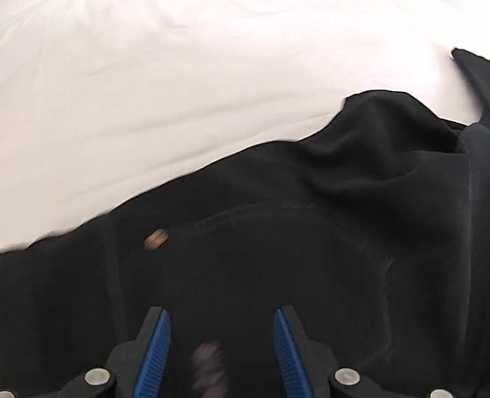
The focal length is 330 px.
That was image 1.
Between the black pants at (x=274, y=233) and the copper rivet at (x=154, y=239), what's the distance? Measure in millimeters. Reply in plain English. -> Taking depth into account, the black pants at (x=274, y=233) and the copper rivet at (x=154, y=239) are 73 millimetres apart.
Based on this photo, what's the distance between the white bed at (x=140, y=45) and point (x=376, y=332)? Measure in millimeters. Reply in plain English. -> The real-world distance between the white bed at (x=140, y=45) and point (x=376, y=332) is approximately 425 millimetres.
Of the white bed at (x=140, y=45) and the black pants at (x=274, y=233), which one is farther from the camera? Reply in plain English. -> Of the black pants at (x=274, y=233) and the white bed at (x=140, y=45), the one sitting further away is the white bed.
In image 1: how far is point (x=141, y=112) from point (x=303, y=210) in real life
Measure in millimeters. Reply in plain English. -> The actual distance between point (x=303, y=210) and point (x=141, y=112) is close to 202 millimetres.
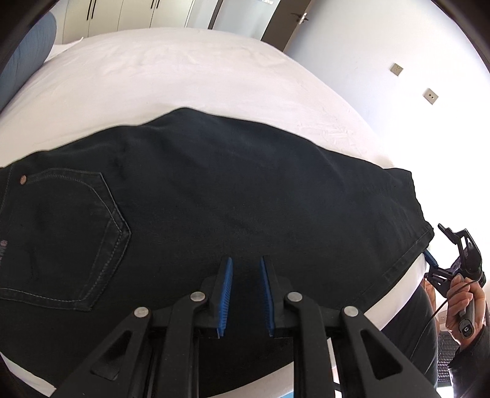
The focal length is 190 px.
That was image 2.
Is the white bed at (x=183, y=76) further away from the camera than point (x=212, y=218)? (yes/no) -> yes
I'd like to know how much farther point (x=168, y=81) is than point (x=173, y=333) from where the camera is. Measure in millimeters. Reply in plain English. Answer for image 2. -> Point (x=168, y=81) is more remote from the camera than point (x=173, y=333) by 225 millimetres.
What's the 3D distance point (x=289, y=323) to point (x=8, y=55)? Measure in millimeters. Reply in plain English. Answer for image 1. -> The segment joining point (x=289, y=323) and point (x=8, y=55) has a length of 590 millimetres.
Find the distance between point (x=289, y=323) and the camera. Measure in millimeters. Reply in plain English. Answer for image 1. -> From the lens, point (x=289, y=323) is about 102 millimetres away.
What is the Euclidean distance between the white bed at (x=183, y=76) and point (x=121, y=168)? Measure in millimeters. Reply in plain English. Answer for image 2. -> As the crow flies, the white bed at (x=183, y=76) to point (x=121, y=168) is 283 millimetres.
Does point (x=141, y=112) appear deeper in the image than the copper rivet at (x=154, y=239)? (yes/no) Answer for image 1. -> yes
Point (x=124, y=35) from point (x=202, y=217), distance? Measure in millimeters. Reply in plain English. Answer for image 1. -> Measured point to point, point (x=124, y=35) and point (x=202, y=217) are 365 millimetres apart.
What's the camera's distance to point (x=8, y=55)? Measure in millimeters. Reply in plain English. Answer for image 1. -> Relative to the camera, point (x=8, y=55) sits at a depth of 415 millimetres.
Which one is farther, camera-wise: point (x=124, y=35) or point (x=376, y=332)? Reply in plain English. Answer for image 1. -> In terms of distance to the camera, between point (x=124, y=35) and point (x=376, y=332) the larger belongs to point (x=124, y=35).
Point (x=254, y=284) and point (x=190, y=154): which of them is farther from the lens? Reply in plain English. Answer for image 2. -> Seen from the camera, of point (x=254, y=284) and point (x=190, y=154) the further one is point (x=190, y=154).
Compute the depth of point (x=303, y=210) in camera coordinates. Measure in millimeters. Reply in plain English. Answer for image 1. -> The z-distance from the camera to point (x=303, y=210) is 210 millimetres.
